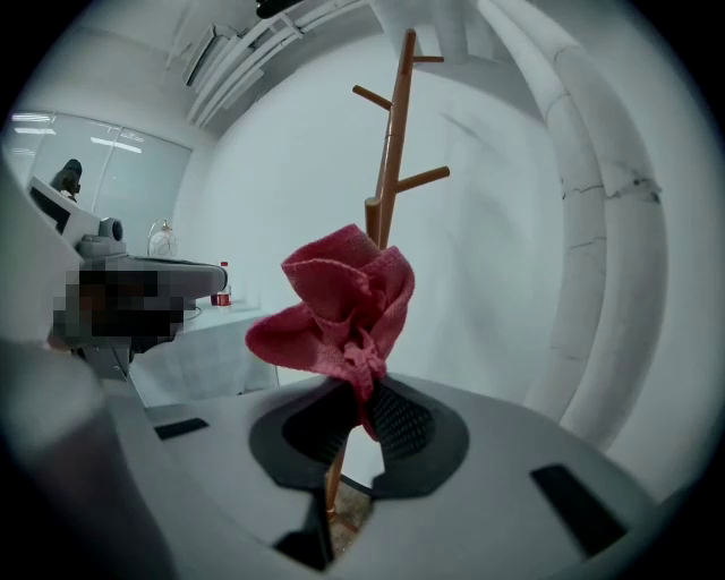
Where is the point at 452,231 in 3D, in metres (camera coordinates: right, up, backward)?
(0.222, 0.151, -0.401)

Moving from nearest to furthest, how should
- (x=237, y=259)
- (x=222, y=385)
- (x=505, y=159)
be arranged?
(x=505, y=159), (x=222, y=385), (x=237, y=259)

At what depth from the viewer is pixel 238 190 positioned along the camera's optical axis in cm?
85.6

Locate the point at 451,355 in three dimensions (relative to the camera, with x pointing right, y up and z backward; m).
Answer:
(0.218, -0.167, -0.397)

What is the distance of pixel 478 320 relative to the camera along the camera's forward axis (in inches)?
14.80

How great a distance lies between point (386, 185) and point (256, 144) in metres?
1.268

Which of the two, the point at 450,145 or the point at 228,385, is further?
the point at 228,385

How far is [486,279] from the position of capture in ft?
1.213

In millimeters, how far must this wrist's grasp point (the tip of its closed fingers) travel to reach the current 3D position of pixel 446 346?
377

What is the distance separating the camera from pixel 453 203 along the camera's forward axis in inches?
15.64

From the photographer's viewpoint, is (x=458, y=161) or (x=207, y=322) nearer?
(x=458, y=161)

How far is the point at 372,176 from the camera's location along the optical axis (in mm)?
484

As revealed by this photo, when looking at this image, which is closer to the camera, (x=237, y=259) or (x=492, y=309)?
(x=492, y=309)

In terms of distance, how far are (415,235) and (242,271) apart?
0.850 meters

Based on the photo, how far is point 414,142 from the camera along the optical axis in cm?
43.1

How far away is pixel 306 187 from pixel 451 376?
80.7cm

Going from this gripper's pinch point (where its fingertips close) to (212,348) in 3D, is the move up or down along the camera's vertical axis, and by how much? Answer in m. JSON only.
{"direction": "down", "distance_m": 0.152}

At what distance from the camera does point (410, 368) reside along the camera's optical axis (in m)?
0.437

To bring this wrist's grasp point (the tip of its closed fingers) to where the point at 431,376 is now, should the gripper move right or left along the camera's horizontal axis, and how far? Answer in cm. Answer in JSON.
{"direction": "right", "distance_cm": 18.1}

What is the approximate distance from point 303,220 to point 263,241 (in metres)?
0.261

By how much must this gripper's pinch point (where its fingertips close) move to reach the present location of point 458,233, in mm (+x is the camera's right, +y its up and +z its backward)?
(242, 197, -290)

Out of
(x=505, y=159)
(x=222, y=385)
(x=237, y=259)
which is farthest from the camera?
(x=237, y=259)

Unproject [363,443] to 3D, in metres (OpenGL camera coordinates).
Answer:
(-0.011, -0.526, -0.471)

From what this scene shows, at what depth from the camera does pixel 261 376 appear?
0.634 m

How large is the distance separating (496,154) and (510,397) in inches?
26.30

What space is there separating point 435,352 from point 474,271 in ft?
0.753

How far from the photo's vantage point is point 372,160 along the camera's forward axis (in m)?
0.485
